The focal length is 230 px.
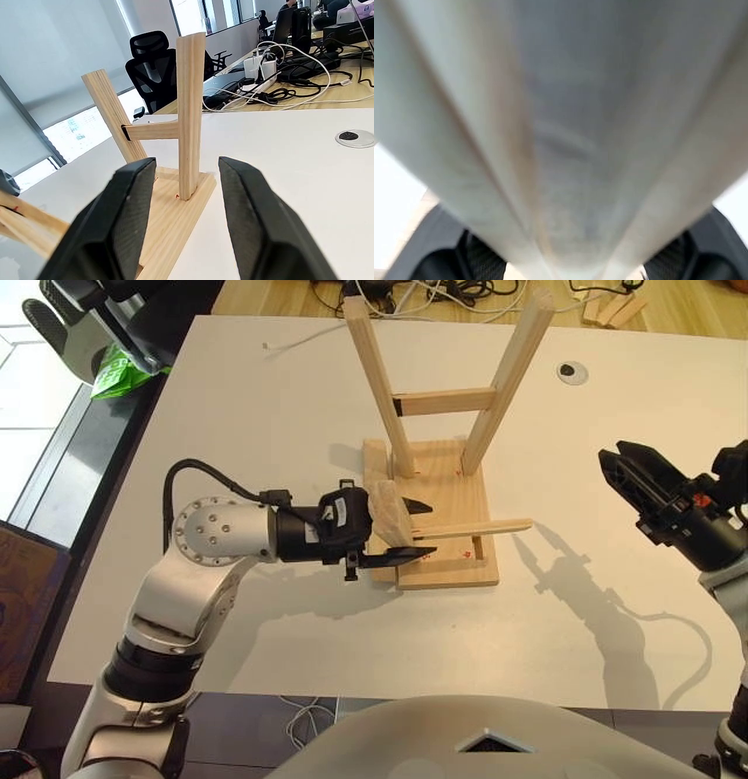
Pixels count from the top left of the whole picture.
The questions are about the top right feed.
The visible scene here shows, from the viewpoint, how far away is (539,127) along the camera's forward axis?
42 mm

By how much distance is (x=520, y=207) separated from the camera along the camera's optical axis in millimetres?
56

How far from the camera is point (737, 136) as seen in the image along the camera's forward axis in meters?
0.04

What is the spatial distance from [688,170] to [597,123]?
2.1 cm

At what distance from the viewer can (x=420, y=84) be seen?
0.04 meters

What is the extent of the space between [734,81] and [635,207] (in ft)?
0.10

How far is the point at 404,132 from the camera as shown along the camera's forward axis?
0.04 metres

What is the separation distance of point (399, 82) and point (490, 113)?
14mm

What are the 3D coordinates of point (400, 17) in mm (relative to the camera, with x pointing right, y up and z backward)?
(-23, 18, -35)

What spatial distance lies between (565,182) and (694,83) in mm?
30

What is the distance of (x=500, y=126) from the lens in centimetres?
4.3

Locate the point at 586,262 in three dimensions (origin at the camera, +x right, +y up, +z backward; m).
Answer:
(0.008, -0.036, -0.066)

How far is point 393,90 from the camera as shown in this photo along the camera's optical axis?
39 mm

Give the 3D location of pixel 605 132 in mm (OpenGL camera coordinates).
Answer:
(8, 1, -41)

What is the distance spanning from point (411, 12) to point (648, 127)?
0.04 m

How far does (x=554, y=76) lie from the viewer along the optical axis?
3.7 cm

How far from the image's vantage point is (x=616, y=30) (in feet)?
0.11
